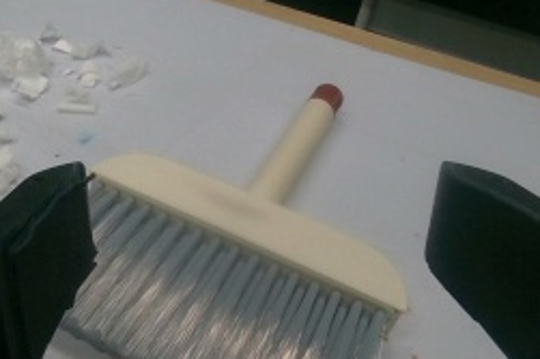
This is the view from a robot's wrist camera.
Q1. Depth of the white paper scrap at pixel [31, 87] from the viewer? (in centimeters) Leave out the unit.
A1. 32.5

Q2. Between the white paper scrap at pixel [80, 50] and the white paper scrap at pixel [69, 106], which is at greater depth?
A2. white paper scrap at pixel [80, 50]

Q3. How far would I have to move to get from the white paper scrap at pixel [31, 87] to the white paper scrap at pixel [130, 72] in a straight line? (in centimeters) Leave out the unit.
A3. 7.2

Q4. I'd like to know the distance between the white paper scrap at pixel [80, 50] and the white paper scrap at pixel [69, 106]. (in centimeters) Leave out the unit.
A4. 8.3

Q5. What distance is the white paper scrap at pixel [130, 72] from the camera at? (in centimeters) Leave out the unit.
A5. 35.4

